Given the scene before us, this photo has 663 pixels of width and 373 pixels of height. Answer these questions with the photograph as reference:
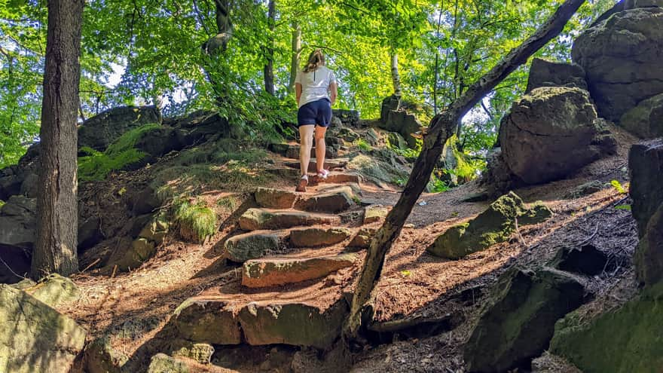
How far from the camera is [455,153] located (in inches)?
490

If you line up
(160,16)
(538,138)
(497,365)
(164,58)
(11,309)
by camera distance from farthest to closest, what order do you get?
(160,16)
(164,58)
(538,138)
(11,309)
(497,365)

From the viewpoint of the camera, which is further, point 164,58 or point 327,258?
point 164,58

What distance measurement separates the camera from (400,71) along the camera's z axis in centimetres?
1834

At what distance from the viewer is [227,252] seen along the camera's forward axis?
555 cm

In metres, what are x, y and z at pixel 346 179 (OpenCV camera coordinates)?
(0.32, -0.14, 8.34)

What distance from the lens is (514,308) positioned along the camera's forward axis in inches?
110

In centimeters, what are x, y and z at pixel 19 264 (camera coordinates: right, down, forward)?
(-570, 143, 724)

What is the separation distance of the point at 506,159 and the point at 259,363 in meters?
4.73

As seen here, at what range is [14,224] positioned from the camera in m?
7.20

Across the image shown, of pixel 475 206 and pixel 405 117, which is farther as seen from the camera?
pixel 405 117

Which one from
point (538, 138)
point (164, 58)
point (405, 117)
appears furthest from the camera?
point (405, 117)

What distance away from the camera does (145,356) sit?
4371 millimetres

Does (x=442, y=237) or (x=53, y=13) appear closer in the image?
(x=442, y=237)

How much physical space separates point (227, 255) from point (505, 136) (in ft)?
15.0

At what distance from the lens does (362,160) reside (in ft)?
32.6

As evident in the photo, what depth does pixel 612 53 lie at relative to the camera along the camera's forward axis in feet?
22.5

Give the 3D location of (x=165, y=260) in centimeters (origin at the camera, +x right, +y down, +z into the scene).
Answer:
(-256, 114, 611)

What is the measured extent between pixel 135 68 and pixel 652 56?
394 inches

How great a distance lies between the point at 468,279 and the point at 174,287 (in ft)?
12.7

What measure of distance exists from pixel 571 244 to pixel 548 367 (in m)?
1.48

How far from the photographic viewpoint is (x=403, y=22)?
784cm

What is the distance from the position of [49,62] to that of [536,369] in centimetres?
744
